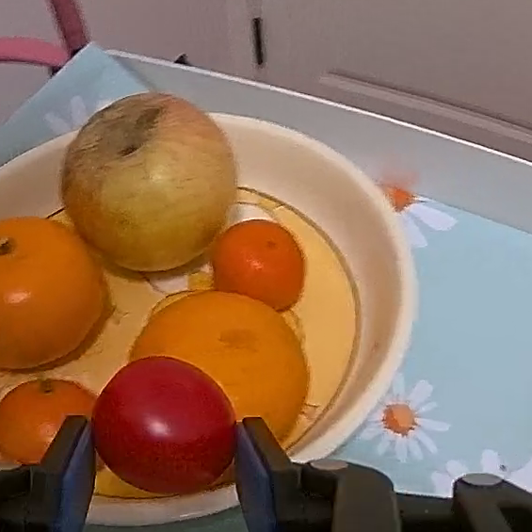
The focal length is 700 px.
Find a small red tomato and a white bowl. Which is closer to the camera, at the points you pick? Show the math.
Small red tomato: at (162, 421), depth ≈ 13.4 cm
White bowl: at (288, 166), depth ≈ 30.5 cm
Comparison: 13.4 < 30.5
Closer: small red tomato
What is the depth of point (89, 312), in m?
0.257
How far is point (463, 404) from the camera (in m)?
0.241
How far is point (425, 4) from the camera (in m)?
1.097
